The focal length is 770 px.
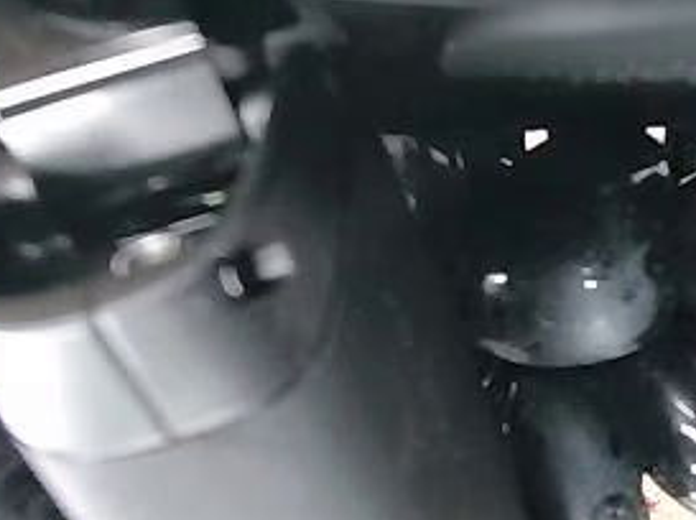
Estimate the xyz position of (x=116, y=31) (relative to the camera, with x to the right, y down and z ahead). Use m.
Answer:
(-0.015, -0.015, 0.060)

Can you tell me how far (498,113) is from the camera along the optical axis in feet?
0.25

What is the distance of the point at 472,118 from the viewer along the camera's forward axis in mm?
77

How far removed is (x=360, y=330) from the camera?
0.06 metres

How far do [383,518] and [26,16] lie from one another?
4.7cm

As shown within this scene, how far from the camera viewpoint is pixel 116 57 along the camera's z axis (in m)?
0.06

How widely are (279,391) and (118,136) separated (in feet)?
0.07

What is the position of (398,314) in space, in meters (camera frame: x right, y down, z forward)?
(0.004, 0.005, 0.068)

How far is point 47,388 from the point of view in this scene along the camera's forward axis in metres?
0.06

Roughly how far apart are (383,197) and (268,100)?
1.3cm

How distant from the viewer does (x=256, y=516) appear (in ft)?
0.21

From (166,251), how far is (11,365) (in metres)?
0.01

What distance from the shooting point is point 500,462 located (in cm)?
8.5

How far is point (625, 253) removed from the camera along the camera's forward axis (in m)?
0.08

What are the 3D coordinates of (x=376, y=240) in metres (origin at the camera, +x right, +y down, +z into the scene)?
(0.002, -0.002, 0.066)

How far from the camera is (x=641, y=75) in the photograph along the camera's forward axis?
0.206ft

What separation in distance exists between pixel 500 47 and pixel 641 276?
0.03 meters
